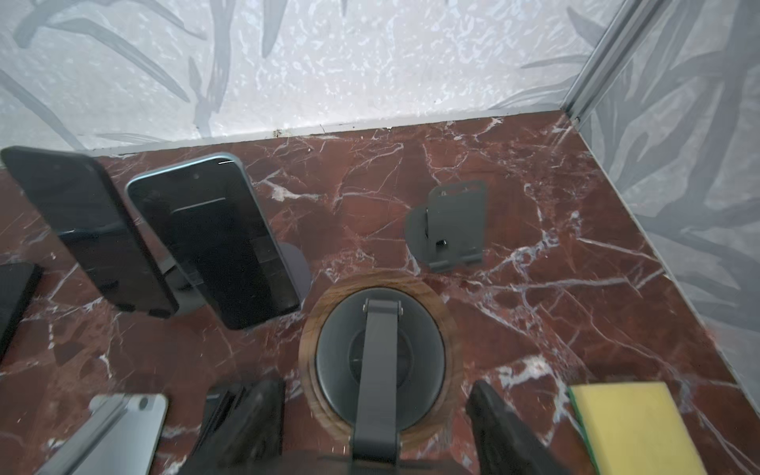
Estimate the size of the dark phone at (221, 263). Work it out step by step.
Physical size ≈ 14.4 cm
Edges: (178, 164), (248, 326)
Size in pixels = √((248 − 178)² + (326 − 164)²) = 176 px
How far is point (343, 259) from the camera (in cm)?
31.3
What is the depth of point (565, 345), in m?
0.264
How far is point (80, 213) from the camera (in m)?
0.193
